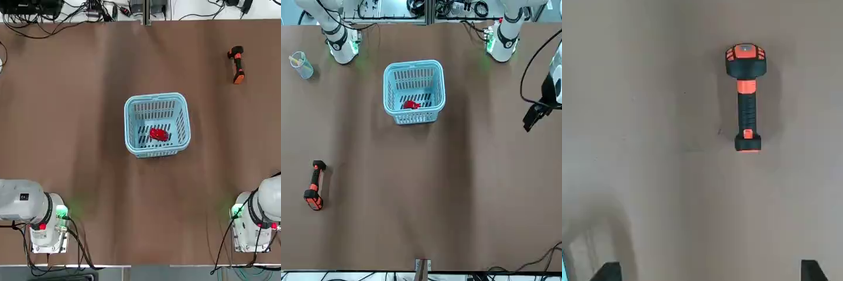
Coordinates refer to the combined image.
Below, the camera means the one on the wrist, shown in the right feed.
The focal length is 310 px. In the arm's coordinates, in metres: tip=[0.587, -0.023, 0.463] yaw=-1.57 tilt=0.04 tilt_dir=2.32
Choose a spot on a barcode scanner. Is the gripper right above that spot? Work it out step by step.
Barcode scanner: pixel (745, 95)
Spot straight below the gripper: (733, 150)
Error right in the picture ≈ 0.022 m
Error up in the picture ≈ 0.103 m
Picture right, in the arm's axes = (cos(yaw), sin(yaw)) = (cos(-1.57), sin(-1.57)) = (0.001, -1.000)
Picture up, in the arm's axes = (-sin(yaw), cos(yaw)) = (1.000, 0.001)
Move = error right × picture right + error up × picture up = 0.022 × (0.001, -1.000) + 0.103 × (1.000, 0.001) = (0.103, -0.022) m
Target = tip + move = (0.587, -0.023) + (0.103, -0.022) = (0.690, -0.045) m
Distance to move = √(0.103² + (-0.022)²) = 0.105 m
Lined up (within 0.02 m)? 0.105 ≥ 0.02, so no
